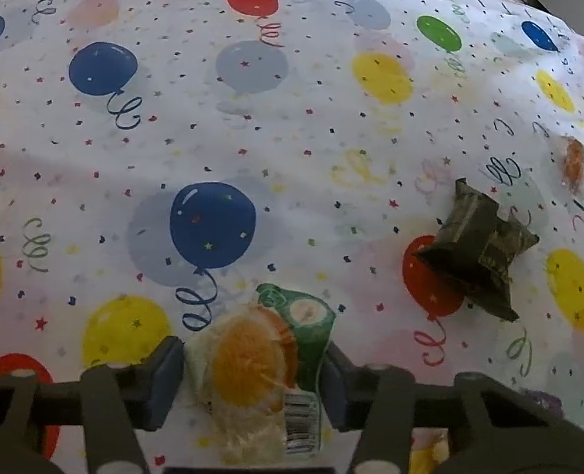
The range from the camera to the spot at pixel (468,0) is thirty-seven centimetres.
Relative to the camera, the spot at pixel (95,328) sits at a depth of sixteen centimetres.
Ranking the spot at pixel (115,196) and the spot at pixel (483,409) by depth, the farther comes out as the spot at pixel (115,196).
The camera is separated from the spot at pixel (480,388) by nine centimetres.
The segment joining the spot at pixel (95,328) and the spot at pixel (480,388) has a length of fourteen centimetres.
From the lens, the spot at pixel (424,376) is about seventeen centimetres away.
